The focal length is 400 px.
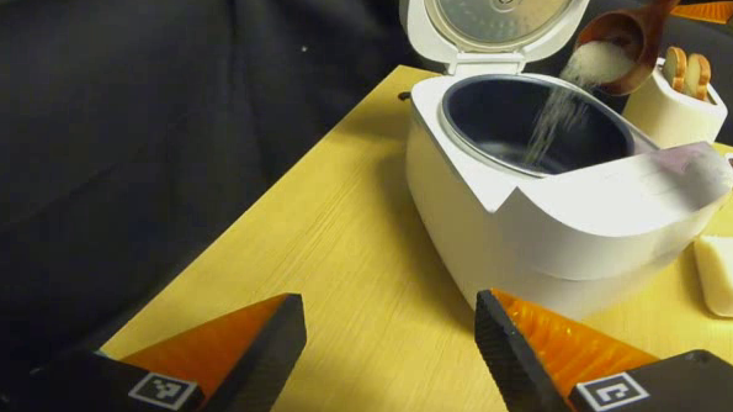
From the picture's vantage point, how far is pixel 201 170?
2.842ft

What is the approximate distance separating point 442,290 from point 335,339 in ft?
0.387

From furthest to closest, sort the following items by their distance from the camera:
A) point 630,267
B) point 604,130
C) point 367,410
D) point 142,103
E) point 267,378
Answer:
1. point 142,103
2. point 604,130
3. point 367,410
4. point 630,267
5. point 267,378

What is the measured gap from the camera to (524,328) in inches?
4.83

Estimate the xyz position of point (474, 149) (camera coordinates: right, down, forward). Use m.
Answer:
(0.089, -0.050, 0.312)

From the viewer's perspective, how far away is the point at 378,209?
1.521 feet

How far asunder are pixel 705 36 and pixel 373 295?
2.715 feet

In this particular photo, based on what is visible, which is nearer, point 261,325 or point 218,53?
point 261,325

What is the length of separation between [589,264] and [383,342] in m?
0.194

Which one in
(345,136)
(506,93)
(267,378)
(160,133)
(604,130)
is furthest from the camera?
(160,133)

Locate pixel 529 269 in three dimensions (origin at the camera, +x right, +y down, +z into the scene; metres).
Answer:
(0.105, 0.052, 0.243)

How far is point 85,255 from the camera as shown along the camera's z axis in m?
0.646

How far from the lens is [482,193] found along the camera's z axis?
0.914 feet

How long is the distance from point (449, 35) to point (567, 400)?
1.290 feet

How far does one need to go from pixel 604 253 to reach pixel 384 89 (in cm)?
57.7

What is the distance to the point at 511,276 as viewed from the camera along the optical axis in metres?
0.262

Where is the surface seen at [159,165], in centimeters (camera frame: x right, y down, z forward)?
(-43.9, -7.4, 75.2)

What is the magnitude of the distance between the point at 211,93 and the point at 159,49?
0.184 meters

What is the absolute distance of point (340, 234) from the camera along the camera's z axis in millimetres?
430

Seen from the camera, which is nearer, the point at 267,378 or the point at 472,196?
the point at 267,378

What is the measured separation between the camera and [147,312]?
1.066 ft

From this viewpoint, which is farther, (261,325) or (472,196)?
(472,196)

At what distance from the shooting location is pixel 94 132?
1.885ft
